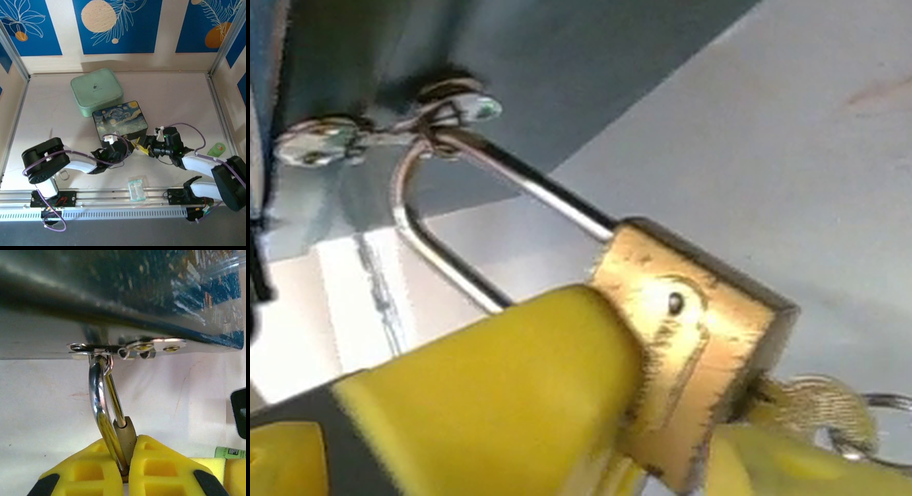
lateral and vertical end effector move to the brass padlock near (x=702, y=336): Right by 2.4 cm, then up by 0.6 cm
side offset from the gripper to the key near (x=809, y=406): Right by 3.8 cm
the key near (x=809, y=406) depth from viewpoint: 10.4 cm
